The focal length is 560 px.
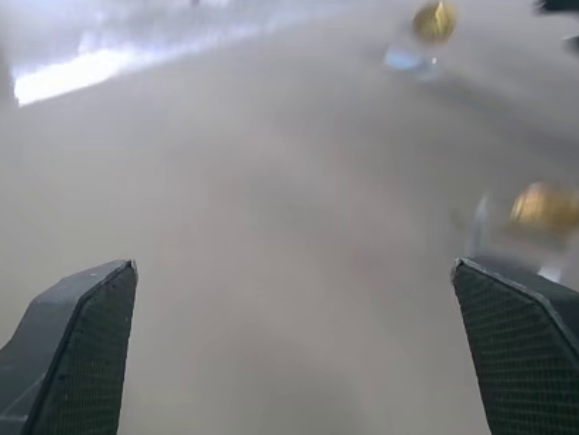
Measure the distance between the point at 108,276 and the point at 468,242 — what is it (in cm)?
15.9

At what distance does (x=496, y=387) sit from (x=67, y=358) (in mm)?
64

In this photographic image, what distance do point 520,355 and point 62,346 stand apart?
0.204ft

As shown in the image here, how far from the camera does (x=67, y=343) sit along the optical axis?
0.215 feet

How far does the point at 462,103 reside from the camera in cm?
31.6

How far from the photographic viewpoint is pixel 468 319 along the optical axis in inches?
3.91

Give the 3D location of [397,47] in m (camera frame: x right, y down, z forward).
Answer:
(0.067, -0.107, 0.360)

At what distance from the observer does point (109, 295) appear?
3.30 inches

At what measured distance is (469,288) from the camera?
98 mm

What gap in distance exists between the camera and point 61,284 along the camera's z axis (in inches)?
3.18

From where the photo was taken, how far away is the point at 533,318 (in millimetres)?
78

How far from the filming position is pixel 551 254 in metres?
0.22

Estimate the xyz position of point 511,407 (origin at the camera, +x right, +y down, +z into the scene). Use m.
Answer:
(0.032, 0.028, 0.082)

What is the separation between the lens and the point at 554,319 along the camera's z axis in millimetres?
74

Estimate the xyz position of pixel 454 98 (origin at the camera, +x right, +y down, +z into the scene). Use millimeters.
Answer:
(91, -66, 319)
